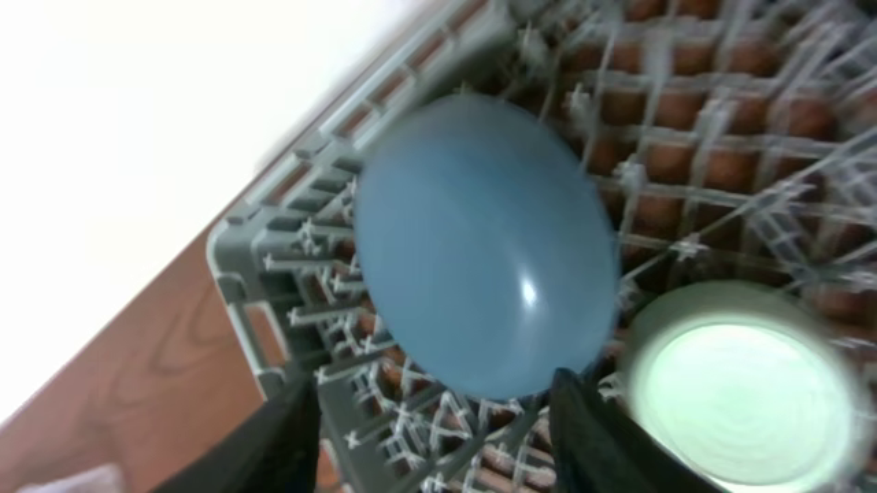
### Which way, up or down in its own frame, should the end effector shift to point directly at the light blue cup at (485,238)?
Down.

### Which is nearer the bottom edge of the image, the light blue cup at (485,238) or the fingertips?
The fingertips.

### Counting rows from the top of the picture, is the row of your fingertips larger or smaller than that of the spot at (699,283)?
Larger.

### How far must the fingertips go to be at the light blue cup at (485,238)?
Approximately 144 millimetres.

